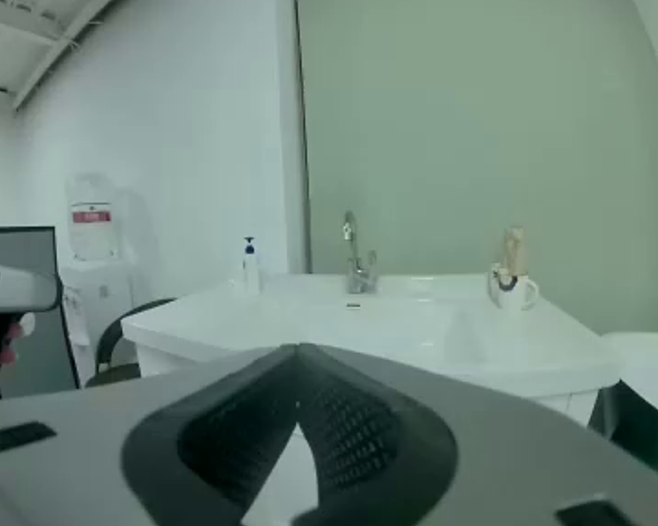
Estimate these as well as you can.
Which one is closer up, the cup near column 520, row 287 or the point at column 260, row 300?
The cup near column 520, row 287
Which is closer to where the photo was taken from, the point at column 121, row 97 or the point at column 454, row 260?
The point at column 454, row 260
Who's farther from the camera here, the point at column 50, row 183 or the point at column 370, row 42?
The point at column 50, row 183
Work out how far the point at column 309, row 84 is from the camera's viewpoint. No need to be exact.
989mm
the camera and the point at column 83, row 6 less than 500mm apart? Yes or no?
No
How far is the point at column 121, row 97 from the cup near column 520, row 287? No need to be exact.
2034mm
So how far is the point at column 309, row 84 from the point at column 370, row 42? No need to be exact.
305mm
